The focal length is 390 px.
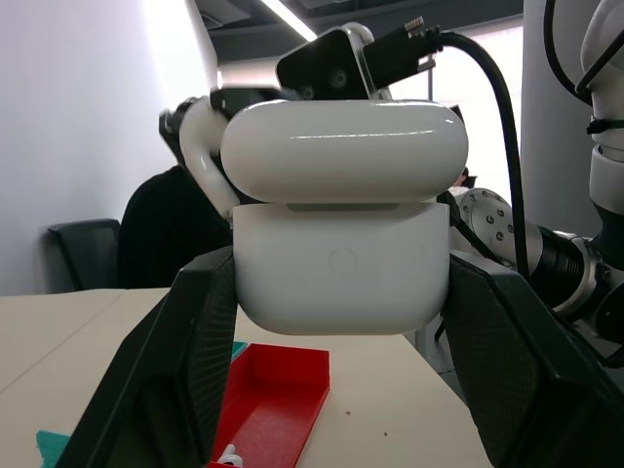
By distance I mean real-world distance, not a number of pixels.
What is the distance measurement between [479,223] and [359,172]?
0.227 metres

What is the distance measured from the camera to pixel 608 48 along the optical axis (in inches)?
9.48

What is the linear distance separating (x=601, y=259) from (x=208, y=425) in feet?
1.078

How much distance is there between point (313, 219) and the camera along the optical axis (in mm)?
85

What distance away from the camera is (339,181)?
0.249ft

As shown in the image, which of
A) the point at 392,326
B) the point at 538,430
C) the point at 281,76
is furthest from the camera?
the point at 281,76

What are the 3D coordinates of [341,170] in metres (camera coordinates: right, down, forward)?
(0.006, -0.013, 0.075)

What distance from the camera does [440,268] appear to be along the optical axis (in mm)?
87

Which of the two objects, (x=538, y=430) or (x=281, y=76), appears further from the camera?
(x=281, y=76)

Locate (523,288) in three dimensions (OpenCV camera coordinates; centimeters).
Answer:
(3.9, 1.0, 7.1)

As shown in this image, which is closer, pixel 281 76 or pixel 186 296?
pixel 186 296

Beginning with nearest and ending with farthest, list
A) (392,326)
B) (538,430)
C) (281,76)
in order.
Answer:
(538,430) → (392,326) → (281,76)

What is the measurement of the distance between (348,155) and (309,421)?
0.290 m

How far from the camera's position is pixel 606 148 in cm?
27.5

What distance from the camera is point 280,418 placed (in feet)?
1.030

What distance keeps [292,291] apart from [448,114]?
49mm

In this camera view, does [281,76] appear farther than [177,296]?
Yes

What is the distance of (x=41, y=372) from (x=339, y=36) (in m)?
0.485

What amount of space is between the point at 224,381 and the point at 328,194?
4.4 centimetres

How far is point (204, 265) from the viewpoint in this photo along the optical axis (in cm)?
8.3

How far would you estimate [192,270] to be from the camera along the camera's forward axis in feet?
0.262

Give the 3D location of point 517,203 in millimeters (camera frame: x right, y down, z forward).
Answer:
(122, -19, 226)

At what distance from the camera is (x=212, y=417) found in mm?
71
